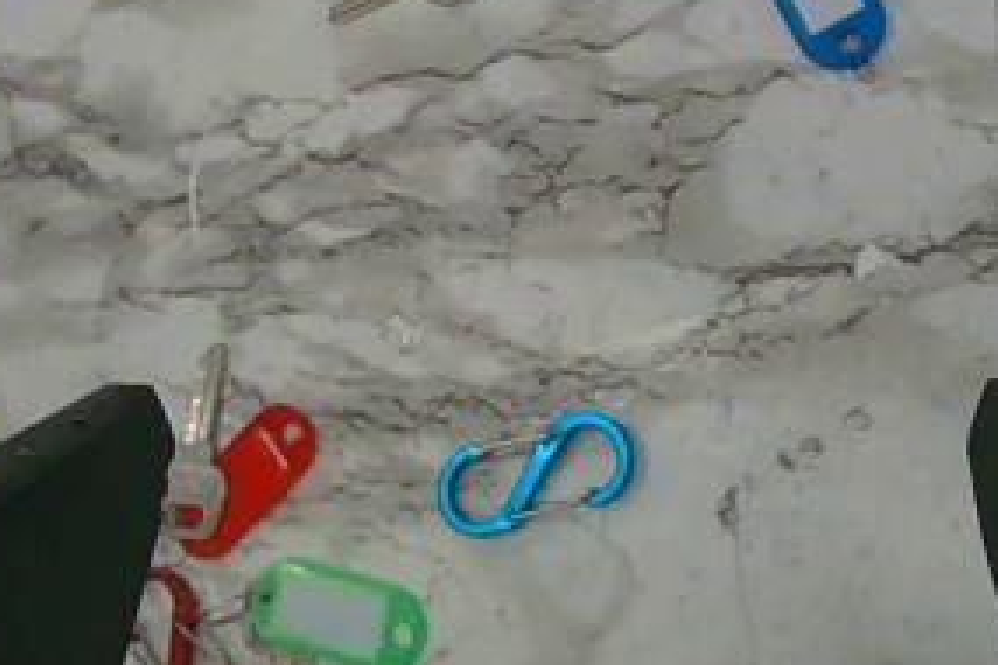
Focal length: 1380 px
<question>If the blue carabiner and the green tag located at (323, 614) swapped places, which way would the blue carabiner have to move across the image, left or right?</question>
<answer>left</answer>
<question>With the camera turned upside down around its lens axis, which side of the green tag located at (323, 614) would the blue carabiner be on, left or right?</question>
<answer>left</answer>
